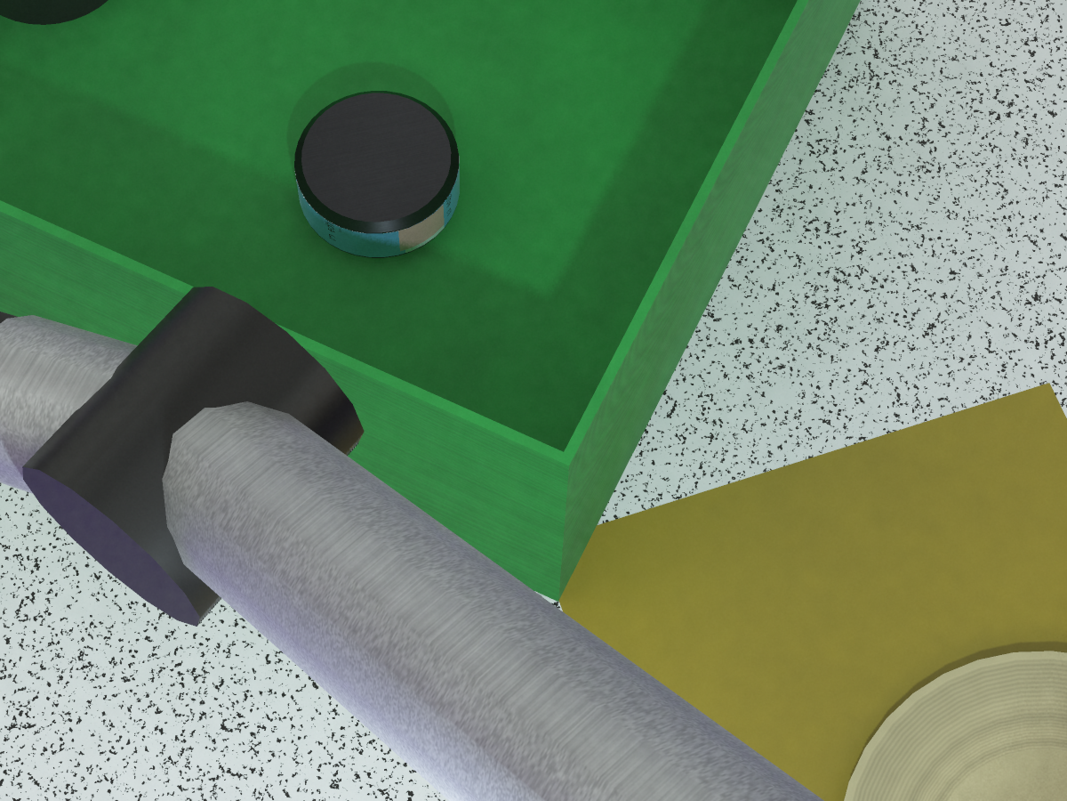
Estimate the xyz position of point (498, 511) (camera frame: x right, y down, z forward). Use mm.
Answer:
(-16, 50, 1000)

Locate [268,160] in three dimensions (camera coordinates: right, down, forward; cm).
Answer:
(-14.1, -12.7, 116.7)

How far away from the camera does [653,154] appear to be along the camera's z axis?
1172 mm

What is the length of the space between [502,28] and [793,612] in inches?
14.37

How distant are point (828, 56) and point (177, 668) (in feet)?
1.557

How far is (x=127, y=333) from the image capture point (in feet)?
3.349

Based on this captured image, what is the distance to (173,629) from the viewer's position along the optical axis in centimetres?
106.0

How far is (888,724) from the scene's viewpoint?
1.029m

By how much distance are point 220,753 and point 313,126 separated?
0.325m

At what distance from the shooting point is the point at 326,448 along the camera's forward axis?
0.589 meters

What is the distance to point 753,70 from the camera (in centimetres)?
119.5

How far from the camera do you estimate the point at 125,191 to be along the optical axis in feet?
3.798

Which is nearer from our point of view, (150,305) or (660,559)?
(150,305)

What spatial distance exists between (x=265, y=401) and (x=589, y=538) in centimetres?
48.4

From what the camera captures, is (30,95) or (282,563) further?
(30,95)

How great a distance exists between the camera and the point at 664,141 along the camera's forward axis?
1.176 meters

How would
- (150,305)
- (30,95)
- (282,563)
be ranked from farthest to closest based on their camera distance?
(30,95), (150,305), (282,563)
